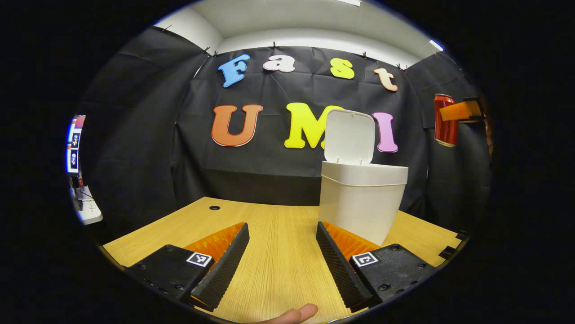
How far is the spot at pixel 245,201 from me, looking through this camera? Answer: About 703 mm.
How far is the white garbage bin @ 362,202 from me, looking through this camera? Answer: About 236 mm.
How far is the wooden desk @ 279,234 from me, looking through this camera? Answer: About 400 mm.
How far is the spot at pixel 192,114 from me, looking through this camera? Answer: About 675 mm.
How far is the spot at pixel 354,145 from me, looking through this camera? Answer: About 410 mm.
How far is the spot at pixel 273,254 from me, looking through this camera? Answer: About 292 mm.
